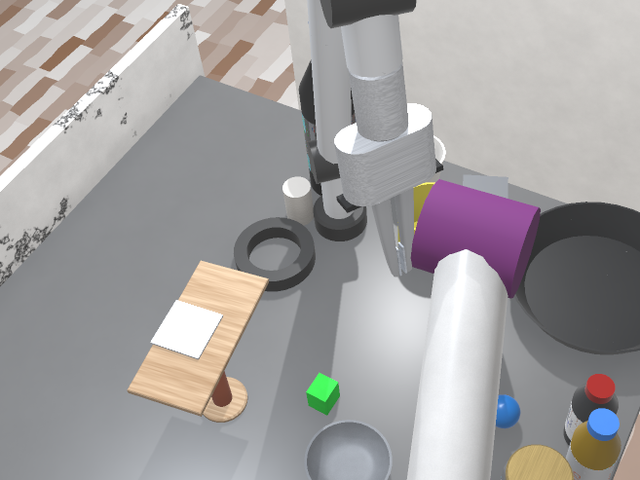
What distance separates the bowl seen at x=348, y=461 from the camera?
A: 58 centimeters B: 106 centimeters
B
Where along the depth axis is the bottle seen at x=593, y=455, counting from the camera?
A: 93 centimeters B: 62 centimeters
A
Which one is more in the foreground, the spot at x=377, y=460 or the spot at x=167, y=304?
A: the spot at x=167, y=304 B: the spot at x=377, y=460
B
Check whether the distance from the camera to the spot at x=611, y=373 exceeds 69 centimeters.
A: Yes B: No
A
Which would the camera see as farther away: the spot at x=610, y=323 or the spot at x=139, y=371?
A: the spot at x=610, y=323 B: the spot at x=139, y=371
A
i need the depth for the spot at x=536, y=361
A: 113 centimeters B: 72 centimeters C: 46 centimeters
A
What distance separates the spot at x=383, y=339 from the camera?
A: 117 centimeters B: 71 centimeters C: 43 centimeters
A
